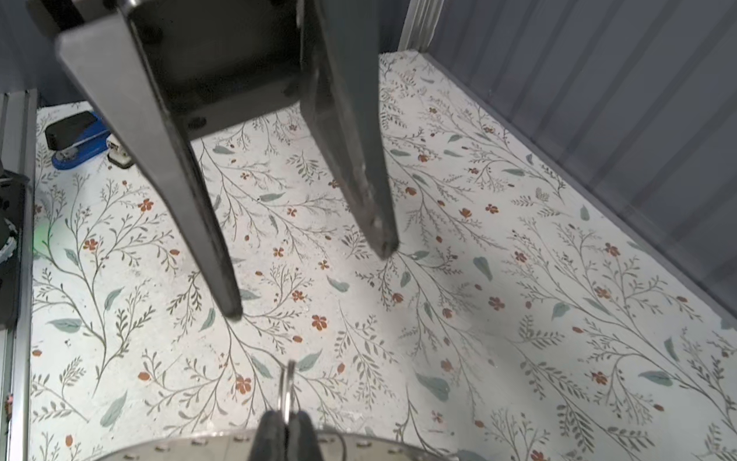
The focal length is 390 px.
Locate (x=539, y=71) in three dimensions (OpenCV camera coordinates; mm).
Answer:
(261, -239, 683)

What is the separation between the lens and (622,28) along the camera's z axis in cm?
57.6

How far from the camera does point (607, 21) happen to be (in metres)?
0.59

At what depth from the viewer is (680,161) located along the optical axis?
0.57m

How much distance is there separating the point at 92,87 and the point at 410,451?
5.29 inches

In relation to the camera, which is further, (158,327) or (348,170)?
(158,327)

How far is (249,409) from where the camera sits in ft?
1.12

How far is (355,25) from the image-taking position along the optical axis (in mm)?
108

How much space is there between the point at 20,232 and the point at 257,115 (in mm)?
421

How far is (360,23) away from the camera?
0.357 feet

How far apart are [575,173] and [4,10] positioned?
0.88 m

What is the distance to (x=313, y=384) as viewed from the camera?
0.37 meters

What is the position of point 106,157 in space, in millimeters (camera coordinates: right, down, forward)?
(-359, -93, 476)

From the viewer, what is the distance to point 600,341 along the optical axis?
479 millimetres

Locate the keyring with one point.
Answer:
(288, 383)

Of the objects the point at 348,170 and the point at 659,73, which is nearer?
the point at 348,170

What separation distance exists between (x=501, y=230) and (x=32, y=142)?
0.65 m
